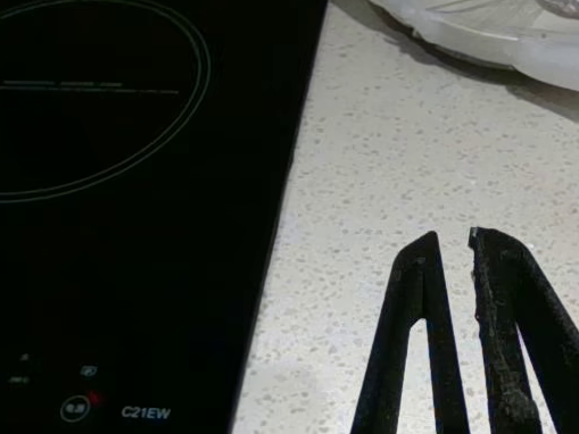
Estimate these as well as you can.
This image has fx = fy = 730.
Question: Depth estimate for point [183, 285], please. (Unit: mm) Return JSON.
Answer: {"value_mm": 359}

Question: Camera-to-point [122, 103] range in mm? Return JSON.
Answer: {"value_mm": 452}

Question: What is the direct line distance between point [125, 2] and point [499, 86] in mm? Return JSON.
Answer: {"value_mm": 255}

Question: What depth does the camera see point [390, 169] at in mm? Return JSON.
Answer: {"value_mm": 396}

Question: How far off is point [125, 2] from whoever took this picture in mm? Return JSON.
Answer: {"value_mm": 520}

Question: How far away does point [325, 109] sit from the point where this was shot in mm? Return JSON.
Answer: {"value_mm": 433}

